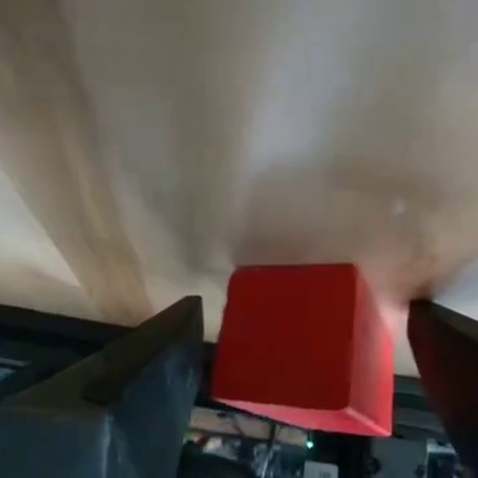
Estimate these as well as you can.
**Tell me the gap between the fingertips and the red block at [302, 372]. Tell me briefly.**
Measured from the fingertips, the red block at [302, 372] is 0.025 metres away.

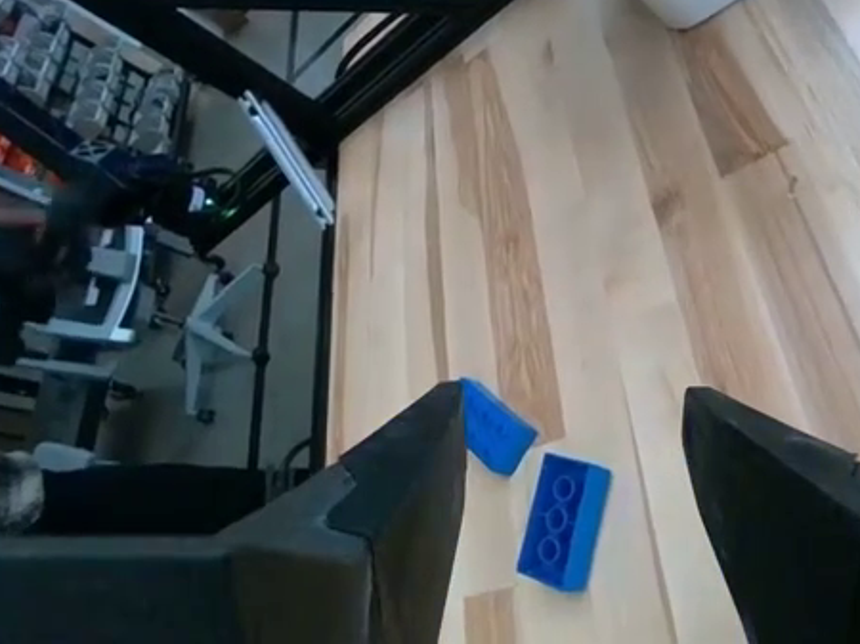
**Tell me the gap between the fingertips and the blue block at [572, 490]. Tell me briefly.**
Measured from the fingertips, the blue block at [572, 490] is 0.230 metres away.

